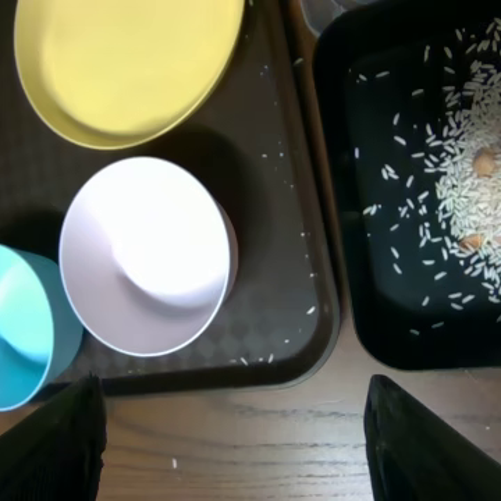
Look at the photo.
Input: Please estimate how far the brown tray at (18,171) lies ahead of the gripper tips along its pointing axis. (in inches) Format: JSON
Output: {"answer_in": 11.2}
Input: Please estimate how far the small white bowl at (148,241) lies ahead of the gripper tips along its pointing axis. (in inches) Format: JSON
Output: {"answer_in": 8.5}
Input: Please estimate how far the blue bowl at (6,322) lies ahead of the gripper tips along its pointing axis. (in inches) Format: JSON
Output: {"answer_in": 9.3}
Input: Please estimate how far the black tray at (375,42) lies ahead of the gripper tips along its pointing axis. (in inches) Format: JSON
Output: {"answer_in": 8.1}
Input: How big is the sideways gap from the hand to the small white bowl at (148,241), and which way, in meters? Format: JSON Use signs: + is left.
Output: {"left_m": 0.058}
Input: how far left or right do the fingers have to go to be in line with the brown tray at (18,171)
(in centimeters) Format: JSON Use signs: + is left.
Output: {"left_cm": 17.3}
